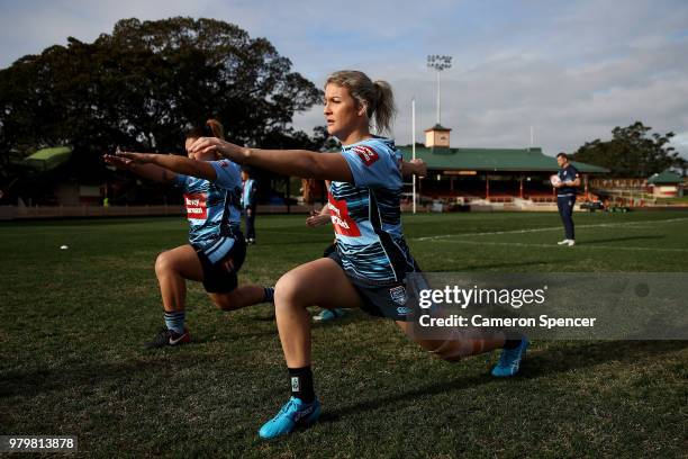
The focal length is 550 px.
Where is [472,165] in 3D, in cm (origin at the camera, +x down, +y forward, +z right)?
(-729, 6356, 1478)

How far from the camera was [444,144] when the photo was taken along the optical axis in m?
67.9

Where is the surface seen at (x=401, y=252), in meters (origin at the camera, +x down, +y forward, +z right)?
(0.14, 3.32, 0.35)

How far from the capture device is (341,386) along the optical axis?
147 inches

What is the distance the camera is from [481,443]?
9.22 ft

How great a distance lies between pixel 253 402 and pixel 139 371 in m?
1.16

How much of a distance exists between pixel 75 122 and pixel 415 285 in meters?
42.1

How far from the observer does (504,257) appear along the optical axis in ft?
37.8

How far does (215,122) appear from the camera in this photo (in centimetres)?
527

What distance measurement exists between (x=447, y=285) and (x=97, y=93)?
39.4m

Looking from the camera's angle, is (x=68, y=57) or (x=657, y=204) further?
(x=657, y=204)

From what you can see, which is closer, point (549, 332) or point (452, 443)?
point (452, 443)

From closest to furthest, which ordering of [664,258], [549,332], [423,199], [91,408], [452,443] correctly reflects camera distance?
[452,443] < [91,408] < [549,332] < [664,258] < [423,199]

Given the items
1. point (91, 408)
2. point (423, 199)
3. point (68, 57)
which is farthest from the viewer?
point (423, 199)

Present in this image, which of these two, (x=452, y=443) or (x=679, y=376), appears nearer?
(x=452, y=443)

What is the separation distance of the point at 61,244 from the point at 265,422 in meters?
14.1

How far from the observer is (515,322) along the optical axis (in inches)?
203

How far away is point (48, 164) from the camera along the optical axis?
156ft

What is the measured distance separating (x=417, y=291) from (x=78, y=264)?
9126 mm

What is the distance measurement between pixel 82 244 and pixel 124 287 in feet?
27.0

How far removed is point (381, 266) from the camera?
3.25m

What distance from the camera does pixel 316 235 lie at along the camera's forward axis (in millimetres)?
18484

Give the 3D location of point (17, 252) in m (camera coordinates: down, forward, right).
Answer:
(0.54, 13.03, -7.69)
